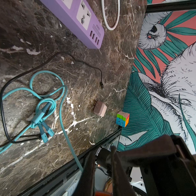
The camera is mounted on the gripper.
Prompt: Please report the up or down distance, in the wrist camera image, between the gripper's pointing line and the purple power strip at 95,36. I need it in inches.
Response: up by 3.4

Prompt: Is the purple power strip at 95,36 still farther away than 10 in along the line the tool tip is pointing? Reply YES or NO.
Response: NO.

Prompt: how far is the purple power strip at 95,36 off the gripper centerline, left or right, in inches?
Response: left by 0.7

